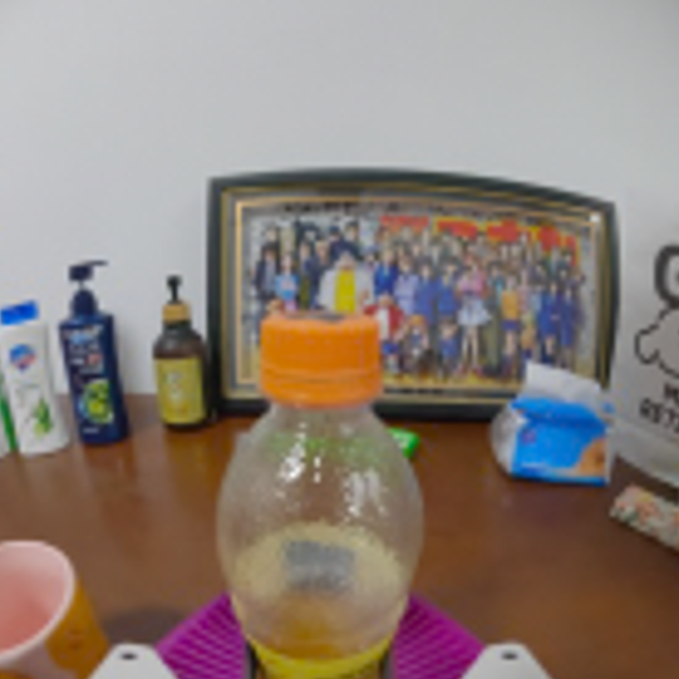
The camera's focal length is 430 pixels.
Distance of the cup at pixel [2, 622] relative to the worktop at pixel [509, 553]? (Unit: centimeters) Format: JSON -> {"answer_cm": 39.1}
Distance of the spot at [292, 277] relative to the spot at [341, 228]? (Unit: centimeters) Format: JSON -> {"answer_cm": 10.1}
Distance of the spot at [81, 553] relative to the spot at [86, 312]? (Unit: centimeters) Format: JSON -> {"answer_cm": 30.9}
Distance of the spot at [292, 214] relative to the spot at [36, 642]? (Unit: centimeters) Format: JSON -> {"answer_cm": 59.3}
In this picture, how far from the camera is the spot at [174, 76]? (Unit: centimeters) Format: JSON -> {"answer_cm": 61.1}
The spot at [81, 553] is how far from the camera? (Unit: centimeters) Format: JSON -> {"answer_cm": 29.4}
